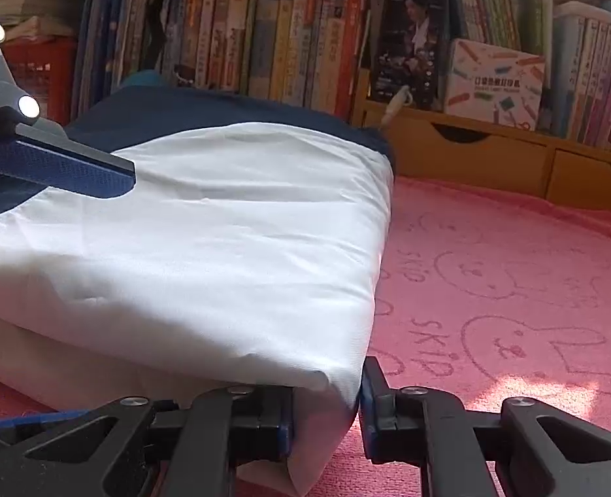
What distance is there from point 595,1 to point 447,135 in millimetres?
290

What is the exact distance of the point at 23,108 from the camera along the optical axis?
0.112 m

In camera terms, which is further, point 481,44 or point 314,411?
point 481,44

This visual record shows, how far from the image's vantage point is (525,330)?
0.854 feet

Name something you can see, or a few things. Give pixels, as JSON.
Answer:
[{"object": "folded white-and-navy garment", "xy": [189, 248]}]

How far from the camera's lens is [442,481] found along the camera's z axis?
2.48 inches

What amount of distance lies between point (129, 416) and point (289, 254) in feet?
0.313

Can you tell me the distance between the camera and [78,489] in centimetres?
5.8

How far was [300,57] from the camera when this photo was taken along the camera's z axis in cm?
57.4

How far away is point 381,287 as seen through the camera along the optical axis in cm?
29.4

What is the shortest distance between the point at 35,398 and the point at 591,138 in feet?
2.109

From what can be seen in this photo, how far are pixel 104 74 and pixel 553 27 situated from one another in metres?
0.581

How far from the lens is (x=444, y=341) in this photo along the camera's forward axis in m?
0.240

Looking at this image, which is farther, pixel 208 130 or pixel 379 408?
pixel 208 130

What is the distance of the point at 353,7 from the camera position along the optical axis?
51.9 centimetres

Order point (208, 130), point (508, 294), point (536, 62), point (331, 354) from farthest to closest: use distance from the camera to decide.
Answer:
point (536, 62), point (508, 294), point (208, 130), point (331, 354)

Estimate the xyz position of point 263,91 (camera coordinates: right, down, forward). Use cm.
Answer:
(-5.5, -20.1, 60.7)

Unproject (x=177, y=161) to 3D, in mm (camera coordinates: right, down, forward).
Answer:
(-63, -43, 232)
